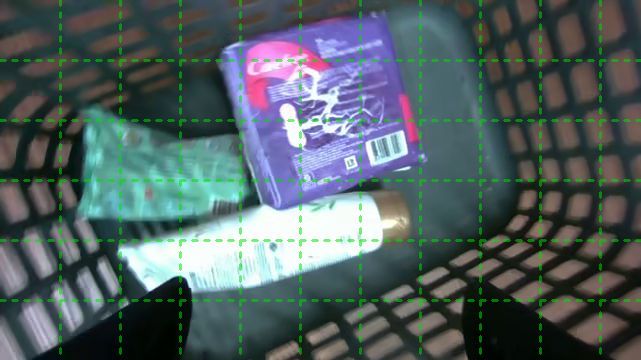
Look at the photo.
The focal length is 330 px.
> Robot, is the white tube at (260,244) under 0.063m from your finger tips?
Nope
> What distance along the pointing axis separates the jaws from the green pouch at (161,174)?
Only counting the approach direction, the green pouch at (161,174) is forward of the fingertip plane by 0.144m.
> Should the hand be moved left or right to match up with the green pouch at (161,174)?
Horizontally, the green pouch at (161,174) is offset from the gripper to the left.
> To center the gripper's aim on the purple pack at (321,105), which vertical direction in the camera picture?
For pointing at the purple pack at (321,105), the required shift in the wrist image is up.
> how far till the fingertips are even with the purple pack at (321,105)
Along the tool axis, the purple pack at (321,105) sits beyond the tool tip by 0.153m.
